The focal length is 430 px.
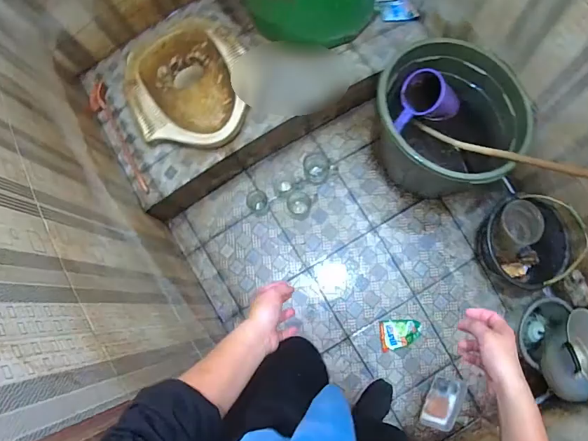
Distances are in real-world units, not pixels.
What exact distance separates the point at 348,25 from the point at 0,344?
47.48 inches

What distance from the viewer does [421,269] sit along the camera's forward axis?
1351 mm

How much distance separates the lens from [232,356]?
45.5cm

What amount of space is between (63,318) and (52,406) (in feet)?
0.542

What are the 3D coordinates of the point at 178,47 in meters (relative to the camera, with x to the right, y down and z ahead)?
(-0.393, -0.620, 1.392)

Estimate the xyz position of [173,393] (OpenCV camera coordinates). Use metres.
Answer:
(-0.120, 0.167, 0.389)

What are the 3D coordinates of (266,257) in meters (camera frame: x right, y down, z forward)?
(-0.089, 0.121, 1.404)

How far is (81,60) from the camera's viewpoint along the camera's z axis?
133.8 cm

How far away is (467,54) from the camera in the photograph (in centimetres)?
112.4

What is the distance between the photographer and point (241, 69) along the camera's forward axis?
52.35 inches

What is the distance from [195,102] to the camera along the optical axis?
137.2cm

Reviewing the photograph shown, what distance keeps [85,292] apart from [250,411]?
0.339 meters

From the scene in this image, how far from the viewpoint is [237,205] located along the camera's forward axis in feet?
4.727

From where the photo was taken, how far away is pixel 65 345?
1.663ft

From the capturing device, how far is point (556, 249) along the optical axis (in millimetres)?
1164
